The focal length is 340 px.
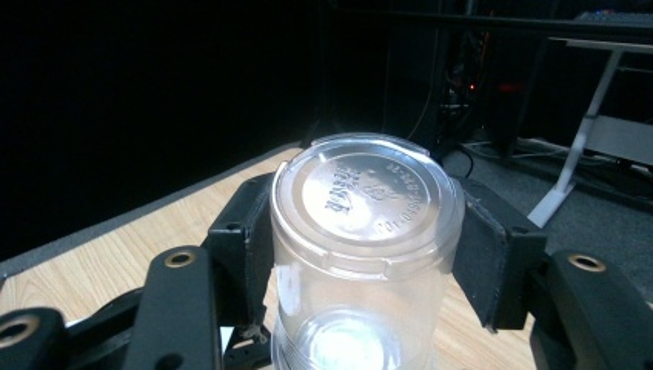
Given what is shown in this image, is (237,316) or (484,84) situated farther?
(484,84)

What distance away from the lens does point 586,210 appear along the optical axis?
4.817ft

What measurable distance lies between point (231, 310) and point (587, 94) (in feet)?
7.141

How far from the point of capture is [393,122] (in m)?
1.621

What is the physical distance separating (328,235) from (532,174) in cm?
194.5

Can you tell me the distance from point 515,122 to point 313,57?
0.963m

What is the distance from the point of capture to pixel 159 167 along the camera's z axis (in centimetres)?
109.4

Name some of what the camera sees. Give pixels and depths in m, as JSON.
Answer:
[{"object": "topmost cup", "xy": [362, 255], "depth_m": 0.076}]

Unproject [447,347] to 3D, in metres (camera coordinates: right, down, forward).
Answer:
(0.121, 0.163, 0.333)

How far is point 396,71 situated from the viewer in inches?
58.71

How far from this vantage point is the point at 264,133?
4.532 ft

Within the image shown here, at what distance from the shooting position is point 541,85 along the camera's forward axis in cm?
182.7

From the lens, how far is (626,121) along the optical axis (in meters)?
1.274

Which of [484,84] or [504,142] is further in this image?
[484,84]

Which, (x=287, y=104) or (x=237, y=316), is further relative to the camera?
(x=287, y=104)

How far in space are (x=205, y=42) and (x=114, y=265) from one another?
85.4 cm

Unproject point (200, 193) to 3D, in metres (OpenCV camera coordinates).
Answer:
(-0.215, 0.015, 0.577)

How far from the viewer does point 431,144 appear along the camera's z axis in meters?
1.653
